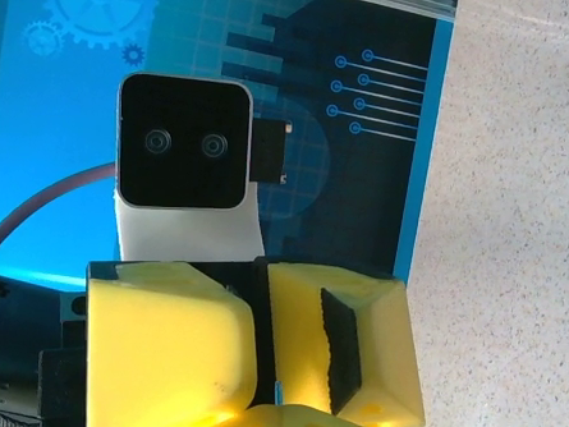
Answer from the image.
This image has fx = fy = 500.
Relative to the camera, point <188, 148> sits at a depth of 16.4 cm.
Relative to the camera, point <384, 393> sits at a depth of 8.5 cm.
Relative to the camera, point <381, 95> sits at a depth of 76.8 cm.
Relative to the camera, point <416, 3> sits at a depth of 76.2 cm.
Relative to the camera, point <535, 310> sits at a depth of 42.4 cm.
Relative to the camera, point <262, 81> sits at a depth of 74.0 cm.
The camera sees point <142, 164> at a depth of 16.1 cm.
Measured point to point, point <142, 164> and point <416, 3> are 71.3 cm apart.
